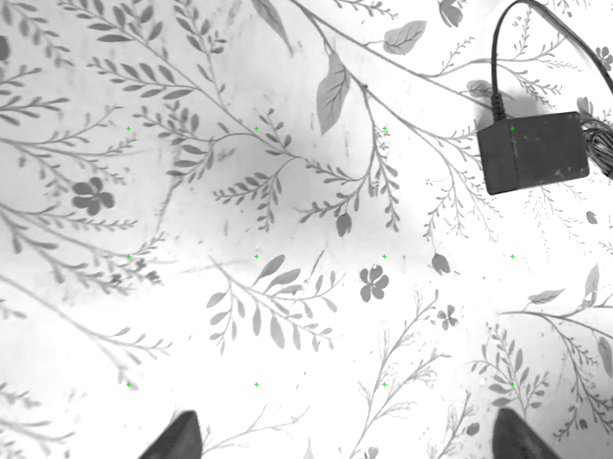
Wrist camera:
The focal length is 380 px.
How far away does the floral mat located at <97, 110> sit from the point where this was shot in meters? It's roughly 0.168m from the lens.
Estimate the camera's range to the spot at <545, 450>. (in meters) Looks like 0.074m.
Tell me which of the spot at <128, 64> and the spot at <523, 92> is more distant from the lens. Looks like the spot at <523, 92>.
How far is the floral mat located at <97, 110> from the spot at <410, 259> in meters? Close to 0.155m.
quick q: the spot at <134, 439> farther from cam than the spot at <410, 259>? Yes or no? No.
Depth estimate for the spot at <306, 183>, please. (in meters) It's 0.184m away.
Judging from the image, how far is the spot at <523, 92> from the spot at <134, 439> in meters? They're about 0.258m apart.
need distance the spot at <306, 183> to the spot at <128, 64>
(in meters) Best guess: 0.090m.
